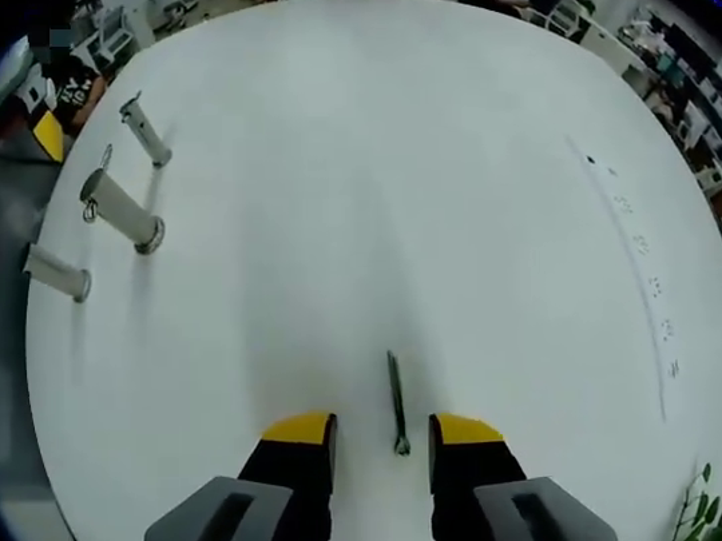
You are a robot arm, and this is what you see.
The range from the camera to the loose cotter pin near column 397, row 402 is 12.3 centimetres.
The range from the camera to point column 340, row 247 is 14.9 centimetres.
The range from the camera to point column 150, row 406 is 11.3 centimetres.
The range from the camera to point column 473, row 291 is 14.4 centimetres.
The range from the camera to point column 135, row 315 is 13.0 centimetres.
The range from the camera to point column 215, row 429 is 11.3 centimetres.
